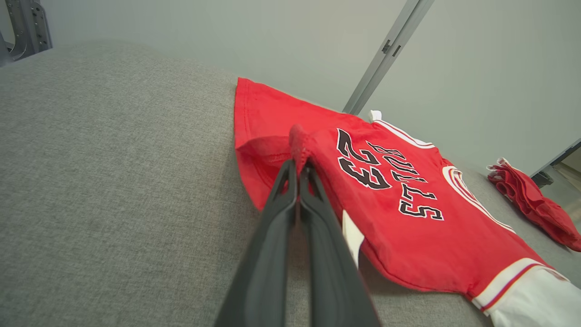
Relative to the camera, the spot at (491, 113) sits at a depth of 30.2 in.
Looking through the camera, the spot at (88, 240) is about 5.1 in away.
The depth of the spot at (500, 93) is 28.3 in.
